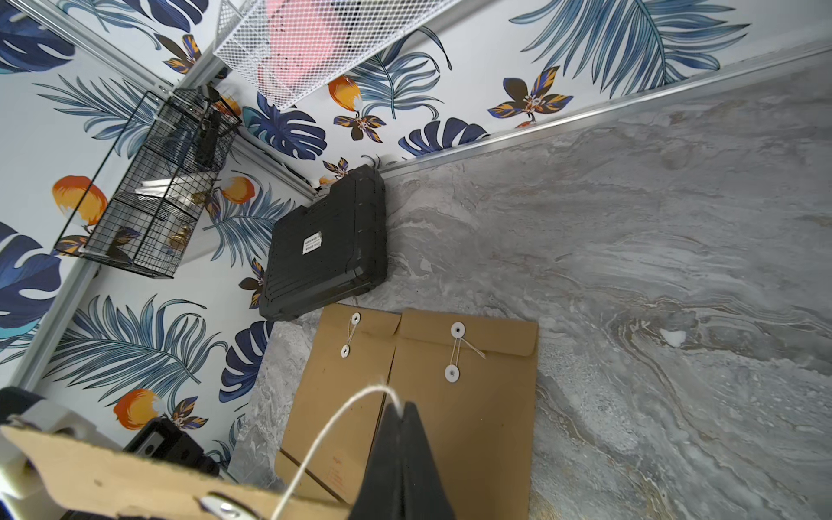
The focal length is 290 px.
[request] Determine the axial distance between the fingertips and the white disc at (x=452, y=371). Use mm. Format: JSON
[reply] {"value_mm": 273}
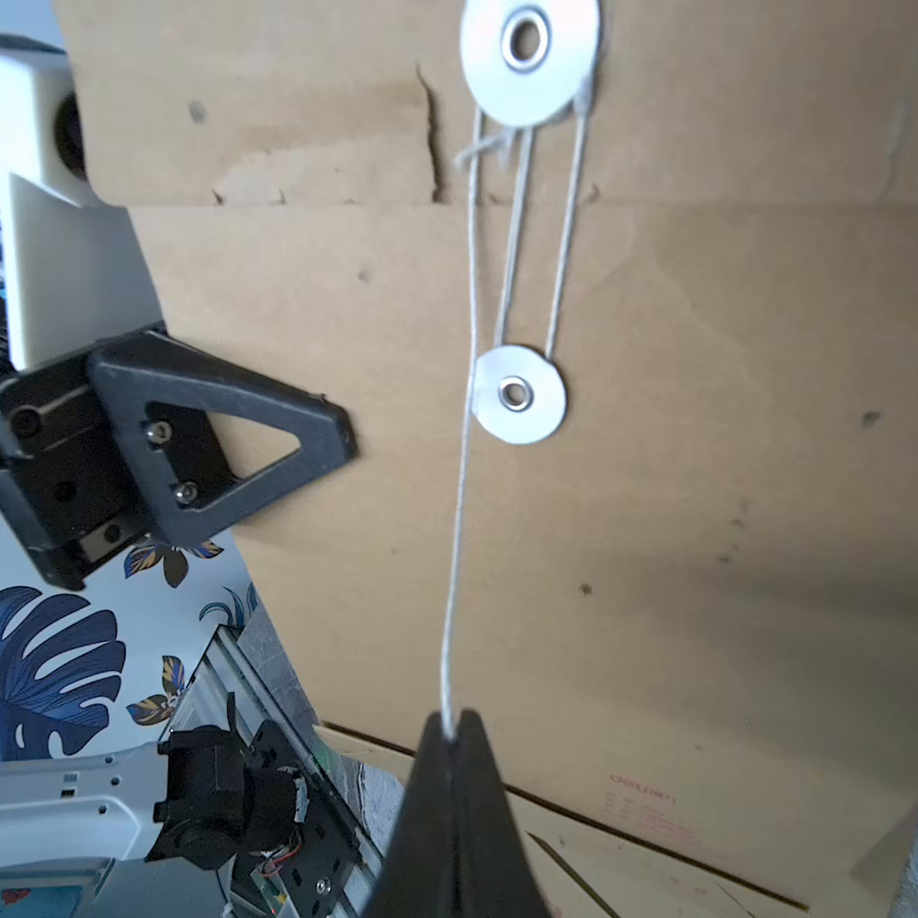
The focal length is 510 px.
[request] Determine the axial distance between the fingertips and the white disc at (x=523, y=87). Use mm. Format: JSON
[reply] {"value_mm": 41}
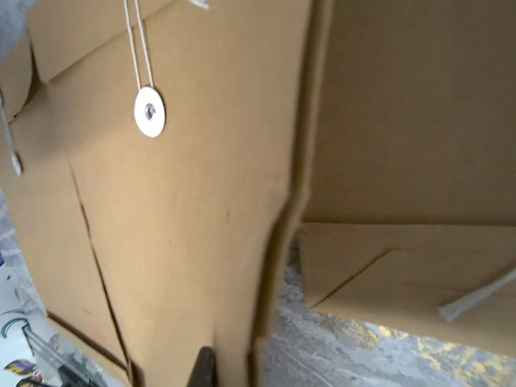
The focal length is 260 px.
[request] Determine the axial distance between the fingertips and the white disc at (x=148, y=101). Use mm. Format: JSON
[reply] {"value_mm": 81}
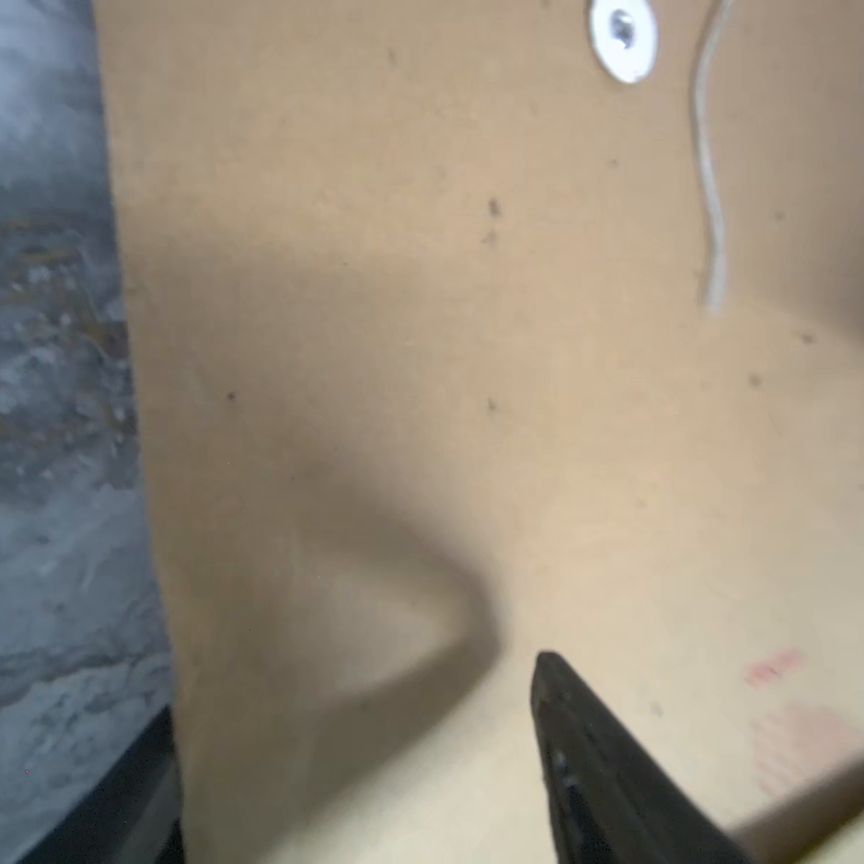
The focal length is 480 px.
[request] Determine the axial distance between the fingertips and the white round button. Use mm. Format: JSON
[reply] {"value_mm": 93}
